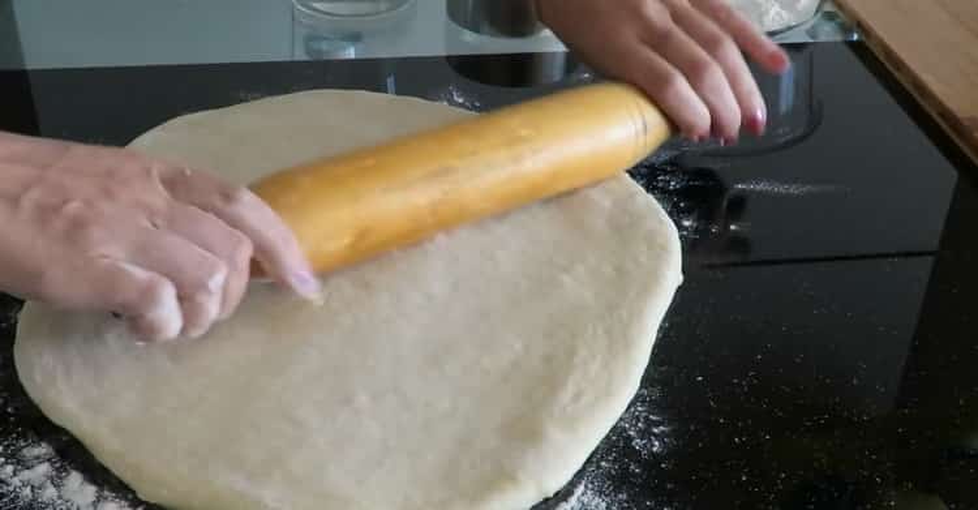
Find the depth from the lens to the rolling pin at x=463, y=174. 38.6 inches
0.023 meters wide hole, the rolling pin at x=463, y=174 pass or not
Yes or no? no
